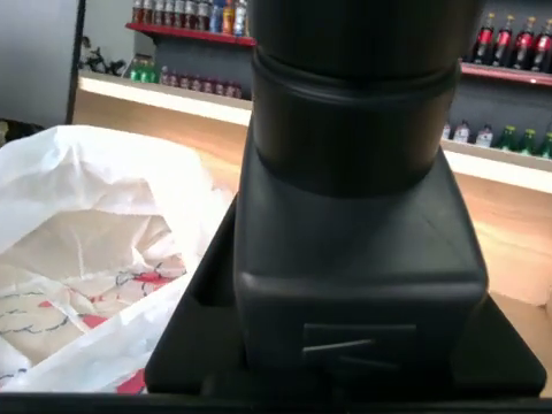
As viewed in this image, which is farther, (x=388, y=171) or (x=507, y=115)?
(x=507, y=115)

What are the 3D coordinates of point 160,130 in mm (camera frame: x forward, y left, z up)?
(634, 193, 129)

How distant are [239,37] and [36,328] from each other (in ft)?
6.407

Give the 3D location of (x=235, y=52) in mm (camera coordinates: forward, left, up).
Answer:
(2186, 238, 908)

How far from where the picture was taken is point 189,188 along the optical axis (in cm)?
38.3

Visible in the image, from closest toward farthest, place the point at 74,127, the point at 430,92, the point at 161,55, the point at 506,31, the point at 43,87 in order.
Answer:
the point at 430,92
the point at 74,127
the point at 43,87
the point at 506,31
the point at 161,55

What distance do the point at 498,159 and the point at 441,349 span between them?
357 mm

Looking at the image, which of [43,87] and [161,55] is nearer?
[43,87]

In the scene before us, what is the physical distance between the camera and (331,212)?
0.063 meters

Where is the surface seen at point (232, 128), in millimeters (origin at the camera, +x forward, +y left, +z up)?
(567, 65, 119)

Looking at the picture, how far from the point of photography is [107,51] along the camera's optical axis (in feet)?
9.469

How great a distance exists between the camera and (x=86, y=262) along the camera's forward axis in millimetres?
414

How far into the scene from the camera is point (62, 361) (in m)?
0.238

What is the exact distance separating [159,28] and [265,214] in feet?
7.817

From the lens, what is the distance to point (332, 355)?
0.061m

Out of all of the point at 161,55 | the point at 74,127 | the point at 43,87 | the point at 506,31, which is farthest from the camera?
the point at 161,55

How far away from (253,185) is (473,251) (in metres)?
0.038

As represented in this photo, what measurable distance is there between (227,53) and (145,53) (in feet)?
1.880

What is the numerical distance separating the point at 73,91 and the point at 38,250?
27.2cm

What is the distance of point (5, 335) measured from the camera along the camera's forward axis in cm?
30.2

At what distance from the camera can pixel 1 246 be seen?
37.6 centimetres

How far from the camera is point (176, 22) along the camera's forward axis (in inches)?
82.88

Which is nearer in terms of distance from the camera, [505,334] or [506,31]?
[505,334]
